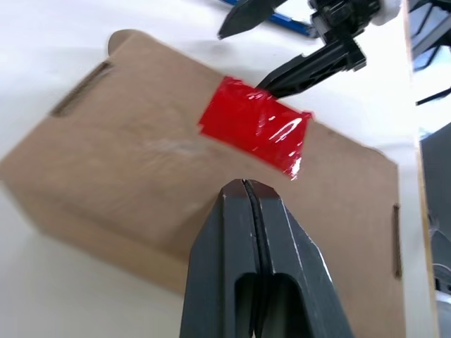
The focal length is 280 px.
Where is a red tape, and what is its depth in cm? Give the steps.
Location: (256, 129)
Edge pixels: (211, 100), (302, 146)
Span in the image = sqrt((302 - 211)^2 + (146 - 100)^2) = 102 px
Real span: about 4.9 cm
Depth = focal length * real span / span in the image = 280 * 4.9 / 102 = 13.5 cm
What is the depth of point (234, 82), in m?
0.144
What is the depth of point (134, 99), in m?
0.119
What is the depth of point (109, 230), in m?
0.090
